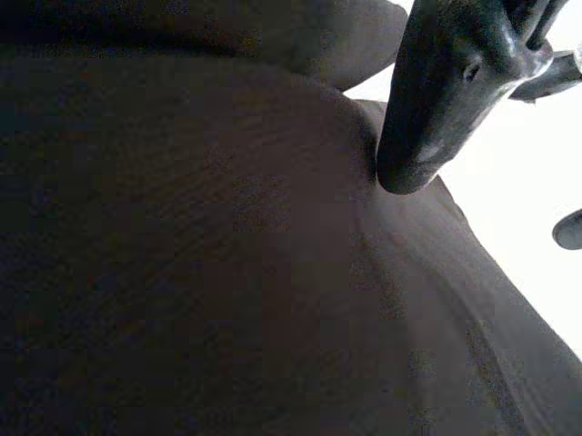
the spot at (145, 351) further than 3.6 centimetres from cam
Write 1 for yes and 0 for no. 1
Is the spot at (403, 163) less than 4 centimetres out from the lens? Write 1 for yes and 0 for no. 0
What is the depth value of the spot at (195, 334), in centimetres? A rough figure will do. 8
